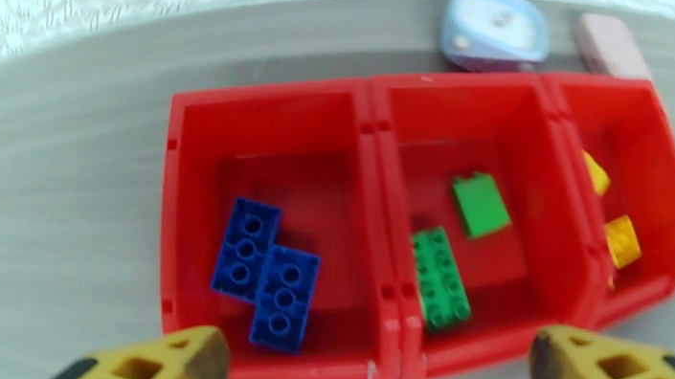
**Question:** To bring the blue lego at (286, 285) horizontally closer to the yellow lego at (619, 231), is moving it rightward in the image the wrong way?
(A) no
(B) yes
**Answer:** (A) no

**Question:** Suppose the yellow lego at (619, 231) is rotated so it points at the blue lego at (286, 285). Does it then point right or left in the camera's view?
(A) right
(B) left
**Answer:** (B) left

